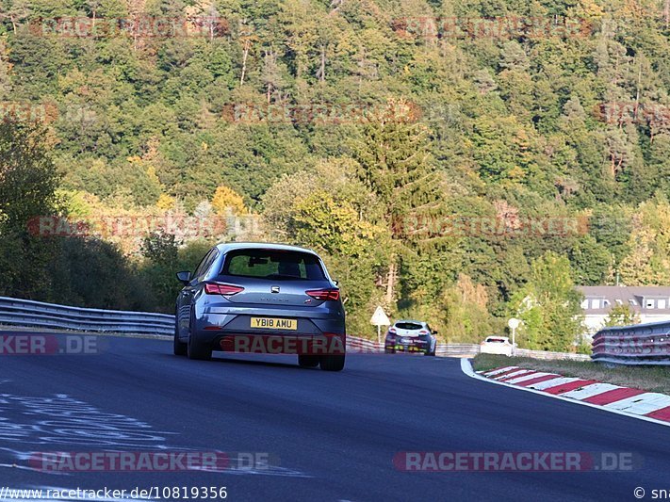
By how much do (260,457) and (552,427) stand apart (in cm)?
333

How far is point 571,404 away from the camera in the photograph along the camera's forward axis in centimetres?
1275

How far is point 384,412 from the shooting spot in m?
11.0

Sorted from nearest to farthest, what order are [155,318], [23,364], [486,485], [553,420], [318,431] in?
1. [486,485]
2. [318,431]
3. [553,420]
4. [23,364]
5. [155,318]

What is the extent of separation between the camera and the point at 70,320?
115ft

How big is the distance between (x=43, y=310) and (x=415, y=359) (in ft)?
37.9

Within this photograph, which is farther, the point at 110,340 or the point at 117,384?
the point at 110,340

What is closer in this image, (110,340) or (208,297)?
(208,297)

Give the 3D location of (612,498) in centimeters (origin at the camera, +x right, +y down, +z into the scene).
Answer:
(148, 132, 695)

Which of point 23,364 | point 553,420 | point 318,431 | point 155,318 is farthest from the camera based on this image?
point 155,318

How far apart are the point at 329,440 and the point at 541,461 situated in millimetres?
1444

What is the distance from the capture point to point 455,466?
7.86m

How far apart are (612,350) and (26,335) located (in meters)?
12.3

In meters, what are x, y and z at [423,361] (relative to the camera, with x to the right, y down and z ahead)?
(1.69, 2.10, 24.93)

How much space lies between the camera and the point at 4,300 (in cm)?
3185

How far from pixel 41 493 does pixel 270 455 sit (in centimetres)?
191

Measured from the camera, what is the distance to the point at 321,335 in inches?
635

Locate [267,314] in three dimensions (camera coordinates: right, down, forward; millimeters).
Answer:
(-826, 769, 15918)

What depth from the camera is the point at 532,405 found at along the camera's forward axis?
12452 millimetres

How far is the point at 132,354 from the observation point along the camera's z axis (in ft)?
59.3

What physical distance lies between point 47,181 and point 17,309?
22.2 metres

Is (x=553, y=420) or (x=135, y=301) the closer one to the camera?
(x=553, y=420)

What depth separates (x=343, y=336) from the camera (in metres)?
16.5
